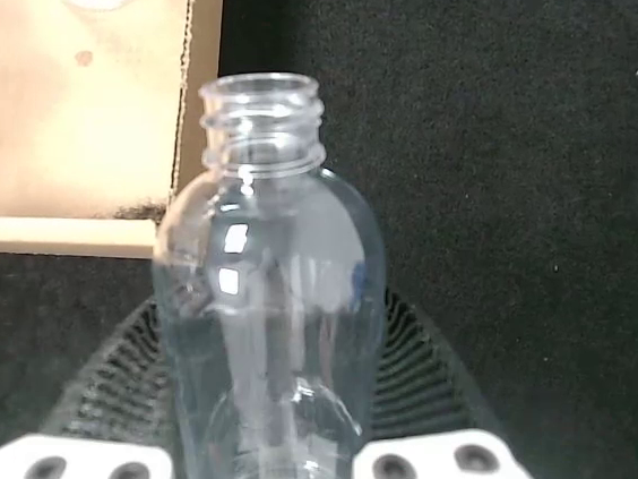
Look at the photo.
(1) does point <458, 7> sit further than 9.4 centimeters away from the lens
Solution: yep
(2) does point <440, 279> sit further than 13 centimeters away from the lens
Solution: yep
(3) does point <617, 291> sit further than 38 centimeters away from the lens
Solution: nope
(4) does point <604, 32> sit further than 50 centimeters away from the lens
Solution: nope
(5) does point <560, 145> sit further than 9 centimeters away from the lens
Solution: yep
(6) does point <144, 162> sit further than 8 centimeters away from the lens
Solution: yep
